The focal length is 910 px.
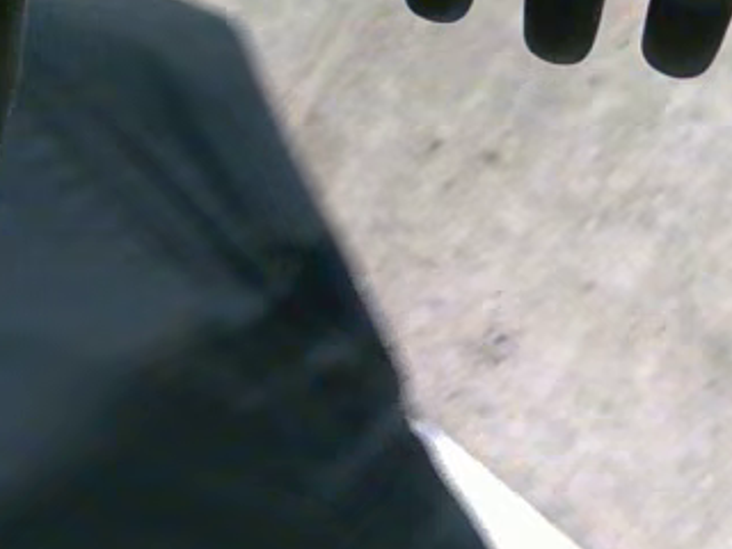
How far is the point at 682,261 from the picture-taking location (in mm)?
549

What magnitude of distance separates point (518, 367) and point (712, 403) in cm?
12.4

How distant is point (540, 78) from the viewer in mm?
580

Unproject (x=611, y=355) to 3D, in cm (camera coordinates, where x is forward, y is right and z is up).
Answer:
(56.7, 15.7, -5.2)

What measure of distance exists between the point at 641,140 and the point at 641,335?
0.120 meters

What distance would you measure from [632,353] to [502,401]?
0.299 feet

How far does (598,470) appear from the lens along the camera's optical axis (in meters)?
0.571

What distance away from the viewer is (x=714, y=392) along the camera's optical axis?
54.3 cm

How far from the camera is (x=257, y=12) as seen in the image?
656mm

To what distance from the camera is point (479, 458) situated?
0.601 meters

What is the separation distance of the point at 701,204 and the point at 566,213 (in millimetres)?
82

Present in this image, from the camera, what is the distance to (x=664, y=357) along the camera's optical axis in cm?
55.4

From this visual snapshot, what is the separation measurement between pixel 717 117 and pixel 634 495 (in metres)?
0.238

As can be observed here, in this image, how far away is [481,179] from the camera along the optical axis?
0.597 metres

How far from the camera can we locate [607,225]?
566mm

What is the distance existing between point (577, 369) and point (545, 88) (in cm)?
17.9

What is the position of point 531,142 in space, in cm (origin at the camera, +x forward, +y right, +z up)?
(58.4, 10.6, 8.3)

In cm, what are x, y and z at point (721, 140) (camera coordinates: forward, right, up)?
(54.0, 21.2, 7.9)
